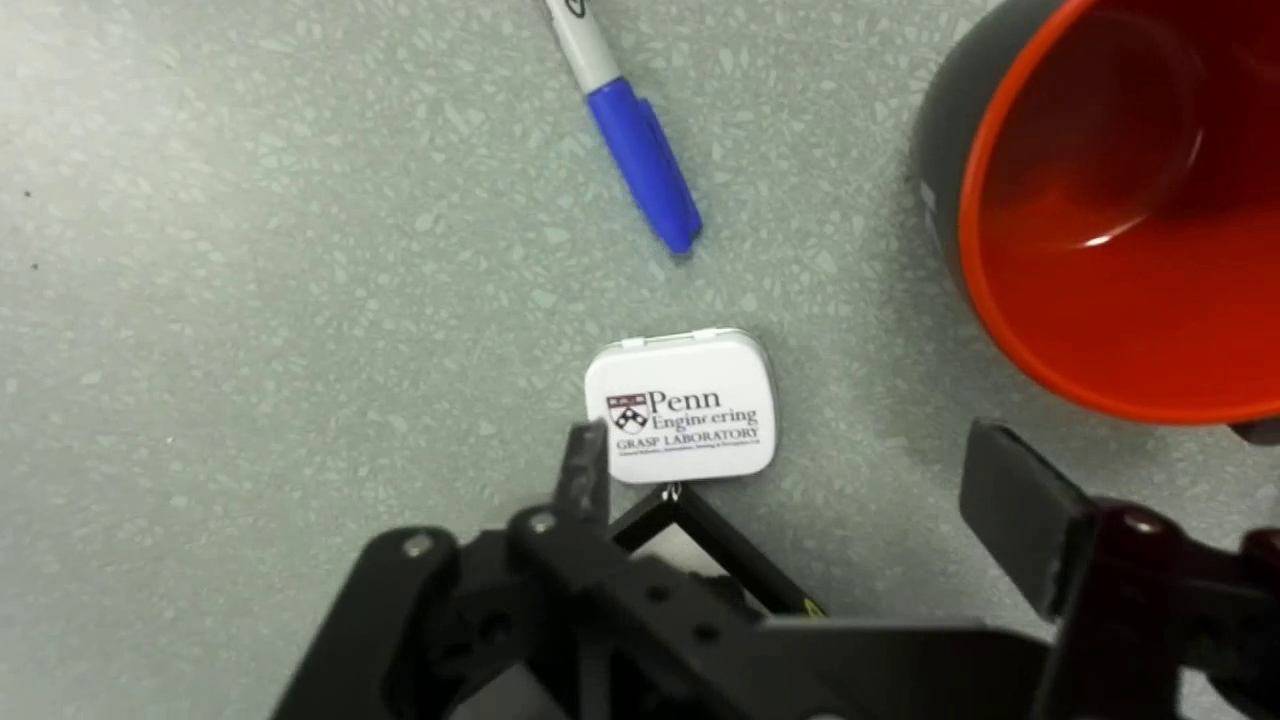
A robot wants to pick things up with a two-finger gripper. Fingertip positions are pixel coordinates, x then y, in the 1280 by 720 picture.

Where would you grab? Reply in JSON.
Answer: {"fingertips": [[569, 414], [809, 384]]}

